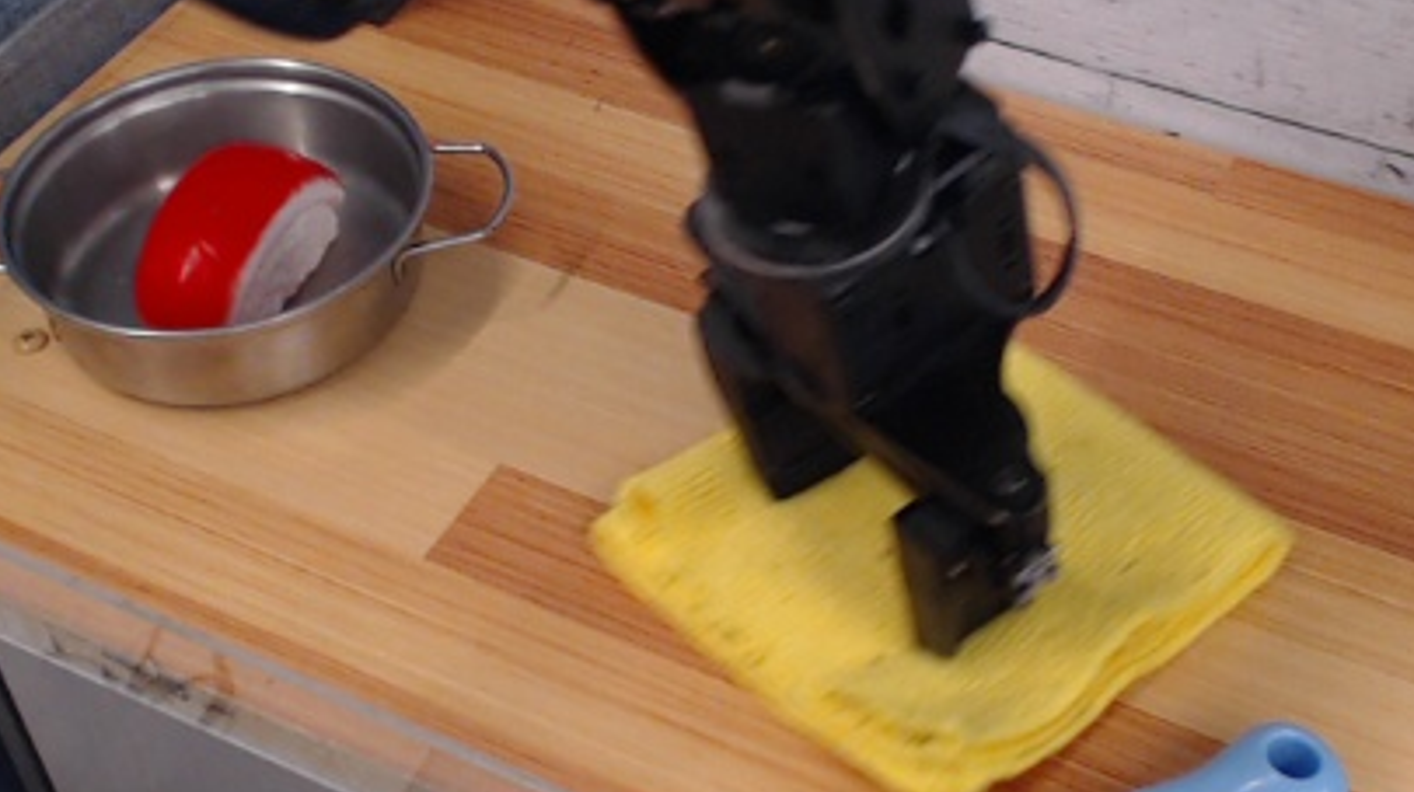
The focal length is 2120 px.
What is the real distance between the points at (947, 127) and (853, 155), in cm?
3.4
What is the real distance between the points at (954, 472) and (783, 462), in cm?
8.4
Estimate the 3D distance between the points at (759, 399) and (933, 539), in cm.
6.4
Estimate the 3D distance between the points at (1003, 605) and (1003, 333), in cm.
6.6
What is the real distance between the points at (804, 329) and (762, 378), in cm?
5.3
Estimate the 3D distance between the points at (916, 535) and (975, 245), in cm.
5.4
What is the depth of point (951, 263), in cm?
37.8
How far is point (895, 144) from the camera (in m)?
0.348
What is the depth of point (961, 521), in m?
0.387
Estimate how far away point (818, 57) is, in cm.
33.4
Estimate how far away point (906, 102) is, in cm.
33.6
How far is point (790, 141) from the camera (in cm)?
33.9
